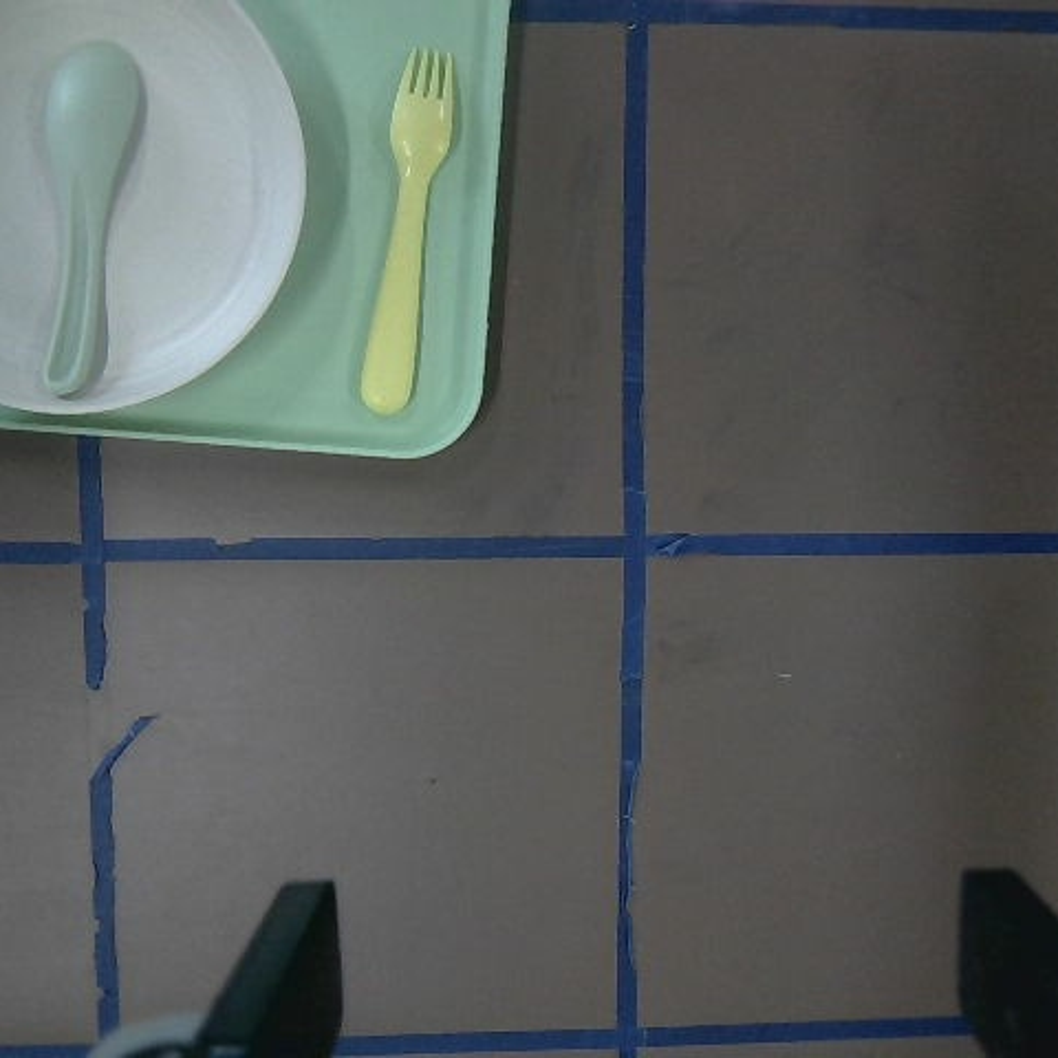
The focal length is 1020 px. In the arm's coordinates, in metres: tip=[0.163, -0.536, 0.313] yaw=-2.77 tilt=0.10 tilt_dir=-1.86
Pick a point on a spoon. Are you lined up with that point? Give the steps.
Spoon: pixel (93, 93)
Spot straight below the gripper: (555, 641)
Offset right in the image ≈ -0.195 m
Offset up in the image ≈ 0.243 m
Image right, in the arm's axes = (cos(yaw), sin(yaw)) = (cos(-2.77), sin(-2.77)) = (-0.932, -0.363)
Image up, in the arm's axes = (-sin(yaw), cos(yaw)) = (0.363, -0.932)
Move = offset right × image right + offset up × image up = -0.195 × (-0.932, -0.363) + 0.243 × (0.363, -0.932) = (0.270, -0.156) m
Goal = tip + move = (0.163, -0.536) + (0.270, -0.156) = (0.433, -0.692) m
Length of the move = √(0.270² + (-0.156)²) = 0.312 m
Lined up (within 0.02 m)? 0.312 ≥ 0.02, so no
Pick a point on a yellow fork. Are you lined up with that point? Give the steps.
Yellow fork: pixel (422, 122)
Spot straight below the gripper: (555, 641)
Offset right in the image ≈ -0.056 m
Offset up in the image ≈ 0.232 m
Image right, in the arm's axes = (cos(yaw), sin(yaw)) = (cos(-2.77), sin(-2.77)) = (-0.932, -0.363)
Image up, in the arm's axes = (-sin(yaw), cos(yaw)) = (0.363, -0.932)
Move = offset right × image right + offset up × image up = -0.056 × (-0.932, -0.363) + 0.232 × (0.363, -0.932) = (0.136, -0.196) m
Goal = tip + move = (0.163, -0.536) + (0.136, -0.196) = (0.299, -0.732) m
Length of the move = √(0.136² + (-0.196)²) = 0.239 m
Lined up (within 0.02 m)? 0.239 ≥ 0.02, so no
